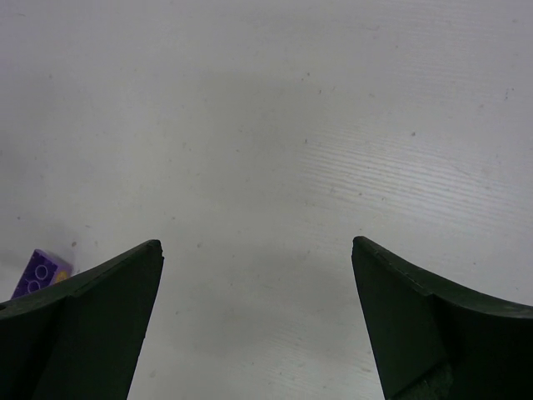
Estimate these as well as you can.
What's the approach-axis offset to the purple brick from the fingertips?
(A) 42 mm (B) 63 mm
(B)
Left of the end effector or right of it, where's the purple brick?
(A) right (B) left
(B)
